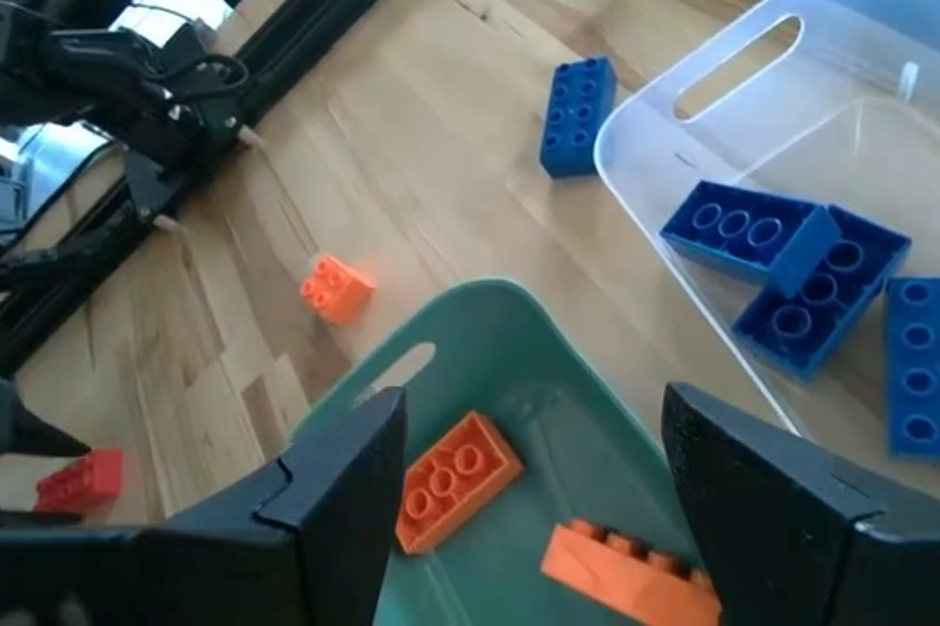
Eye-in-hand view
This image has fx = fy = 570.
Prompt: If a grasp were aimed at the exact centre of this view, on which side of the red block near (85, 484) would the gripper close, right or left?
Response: Right

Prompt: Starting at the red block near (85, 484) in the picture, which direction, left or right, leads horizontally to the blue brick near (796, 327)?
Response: Right

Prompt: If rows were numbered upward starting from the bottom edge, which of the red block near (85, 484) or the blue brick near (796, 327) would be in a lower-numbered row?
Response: The red block

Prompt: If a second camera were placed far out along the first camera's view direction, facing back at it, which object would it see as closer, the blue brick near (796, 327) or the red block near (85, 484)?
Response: The red block

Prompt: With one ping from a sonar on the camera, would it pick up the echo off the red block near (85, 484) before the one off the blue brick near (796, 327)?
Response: No

